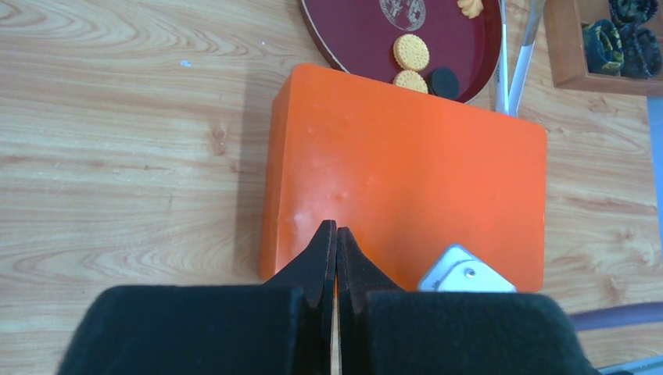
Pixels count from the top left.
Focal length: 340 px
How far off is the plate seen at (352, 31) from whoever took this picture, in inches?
16 in
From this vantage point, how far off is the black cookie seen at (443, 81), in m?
0.43 m
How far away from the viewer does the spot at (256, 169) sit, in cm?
34 cm
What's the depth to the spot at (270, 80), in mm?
356 mm
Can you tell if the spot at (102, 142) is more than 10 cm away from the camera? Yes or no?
Yes
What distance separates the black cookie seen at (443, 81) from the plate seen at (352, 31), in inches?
5 in
